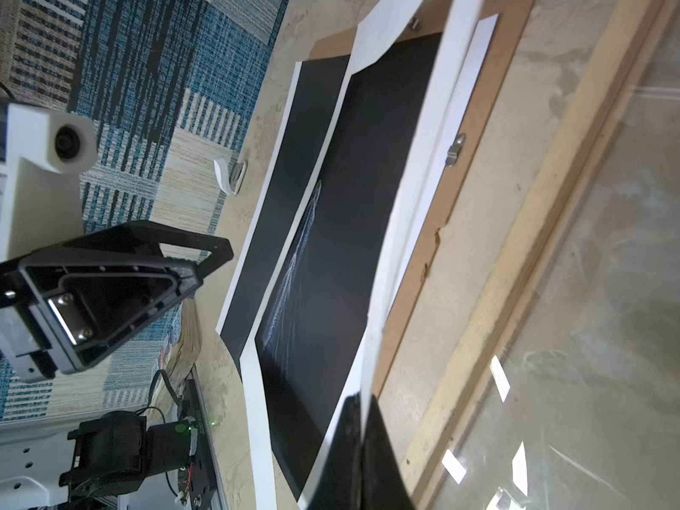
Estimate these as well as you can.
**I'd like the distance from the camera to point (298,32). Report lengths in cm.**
I'd estimate 45 centimetres.

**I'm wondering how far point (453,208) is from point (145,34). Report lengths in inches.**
It comes to 23 inches.

